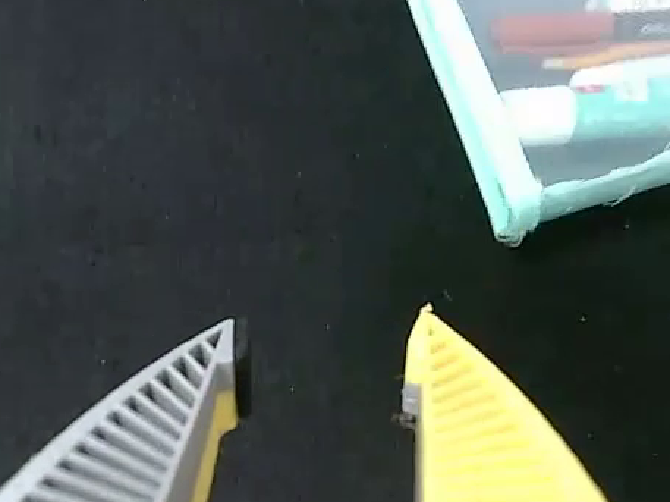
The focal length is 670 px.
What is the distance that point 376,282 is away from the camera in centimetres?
22.5

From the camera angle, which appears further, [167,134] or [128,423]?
[167,134]

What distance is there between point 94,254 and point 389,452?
0.12 m

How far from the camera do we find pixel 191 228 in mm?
222

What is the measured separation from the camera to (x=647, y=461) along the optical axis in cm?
21.7

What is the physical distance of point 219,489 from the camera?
0.21 metres

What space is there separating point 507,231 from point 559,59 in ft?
0.23

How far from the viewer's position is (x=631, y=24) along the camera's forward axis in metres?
0.25

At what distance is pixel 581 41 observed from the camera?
24.4 cm

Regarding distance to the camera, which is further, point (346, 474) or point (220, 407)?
point (346, 474)

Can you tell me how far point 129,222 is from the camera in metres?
0.22

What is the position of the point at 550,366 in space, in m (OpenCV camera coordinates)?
(0.068, 0.037, 0.221)

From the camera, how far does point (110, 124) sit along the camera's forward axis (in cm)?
22.9

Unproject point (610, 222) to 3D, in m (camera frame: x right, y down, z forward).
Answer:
(0.092, -0.010, 0.234)

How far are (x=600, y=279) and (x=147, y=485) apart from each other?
181mm

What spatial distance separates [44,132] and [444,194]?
0.14 metres

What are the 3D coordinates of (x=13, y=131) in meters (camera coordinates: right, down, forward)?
(-0.113, -0.042, 0.226)

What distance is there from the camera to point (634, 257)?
0.23m

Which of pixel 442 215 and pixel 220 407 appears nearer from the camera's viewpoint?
pixel 220 407

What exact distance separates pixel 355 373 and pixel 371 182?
65mm

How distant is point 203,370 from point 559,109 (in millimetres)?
160
